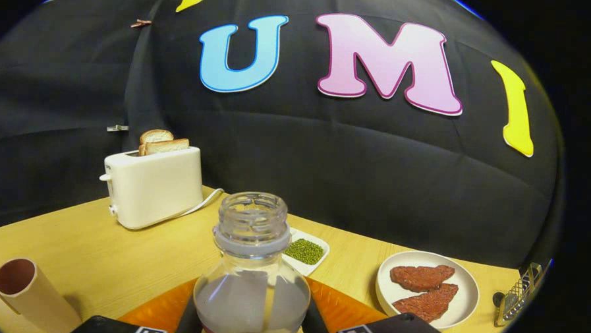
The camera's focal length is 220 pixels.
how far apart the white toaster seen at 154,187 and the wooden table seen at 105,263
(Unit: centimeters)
20.0
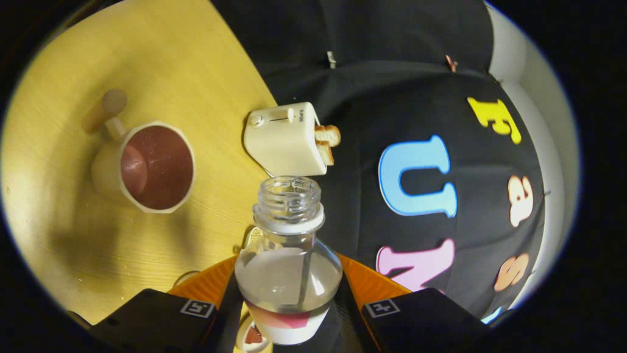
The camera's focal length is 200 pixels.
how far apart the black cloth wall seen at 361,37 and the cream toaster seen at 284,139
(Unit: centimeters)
80.8
